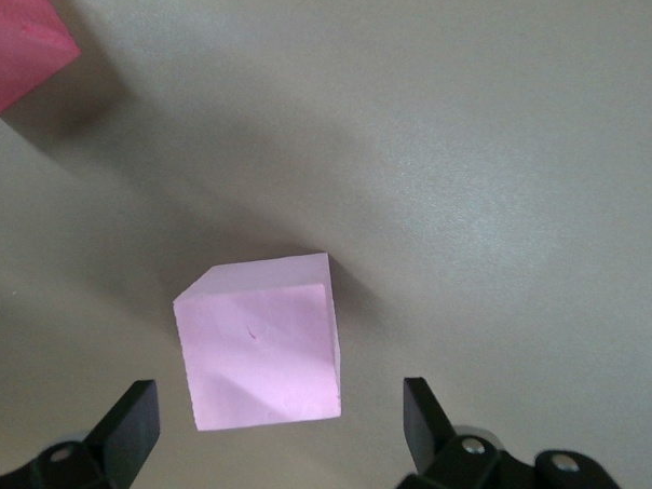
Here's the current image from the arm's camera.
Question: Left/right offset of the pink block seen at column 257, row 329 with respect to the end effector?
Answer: left by 1.0cm

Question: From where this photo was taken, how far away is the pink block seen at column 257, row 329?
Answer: 17.1cm

